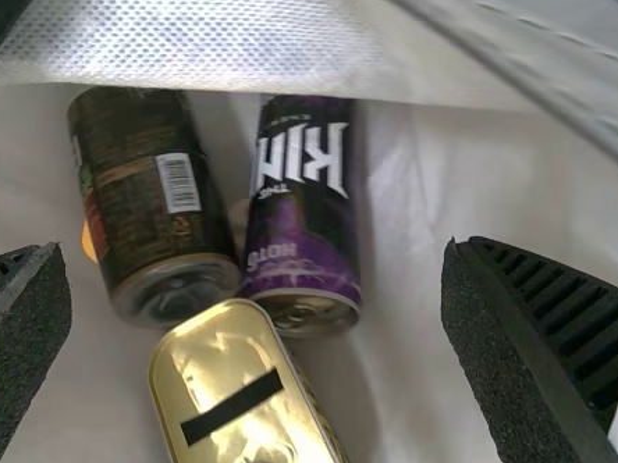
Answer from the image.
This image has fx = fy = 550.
How far is the purple drink container at x=301, y=207 from me, looking through this camera? I need it in centimeters. No need to be exact. Digits only.
24
Please tell me the depth of the golden SPAM tin at x=217, y=374 as seen from the camera. I need it in centimeters. No need to be exact. Digits only.
22
In terms of distance from the camera, does pixel x=98, y=383 exceed pixel x=578, y=421?
Yes.
Does the dark can at x=144, y=200 fall at a range of less than 60 cm from the camera?
Yes.
Find the depth of pixel x=565, y=396. I need it in centimeters. No need to be exact. Digits only.
7
